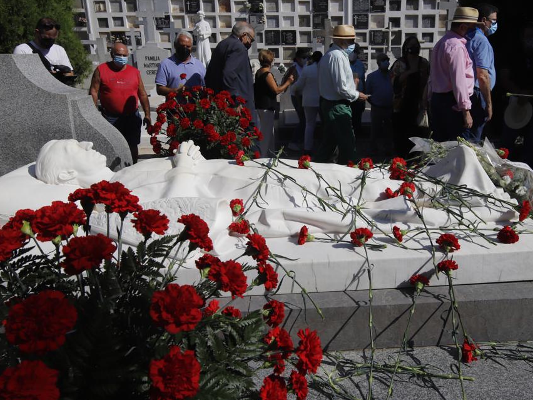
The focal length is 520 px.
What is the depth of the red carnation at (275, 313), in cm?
170.7
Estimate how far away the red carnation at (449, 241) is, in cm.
235.7
